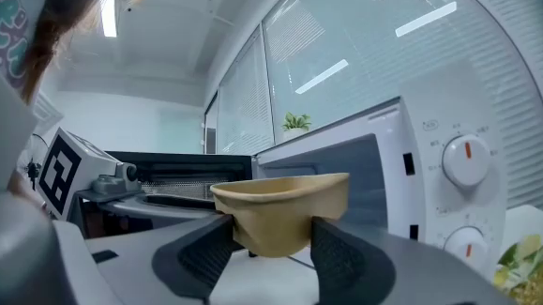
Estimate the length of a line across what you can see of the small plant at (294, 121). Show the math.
Actual size ≈ 6.1 cm
Edges: (285, 121), (310, 122)
Size in the image = √((310 − 285)² + (122 − 121)²) = 25 px
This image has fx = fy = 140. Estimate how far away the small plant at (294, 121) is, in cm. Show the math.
Distance = focal length × actual size / size in the image = 140 × 6.1 / 25 = 34.2 cm
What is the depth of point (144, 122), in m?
1.921
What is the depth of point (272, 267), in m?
0.233
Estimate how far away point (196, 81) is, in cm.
265.5
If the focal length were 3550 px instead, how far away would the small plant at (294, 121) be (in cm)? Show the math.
Distance = focal length × actual size / size in the image = 3550 × 6.1 / 25 = 866.2 cm
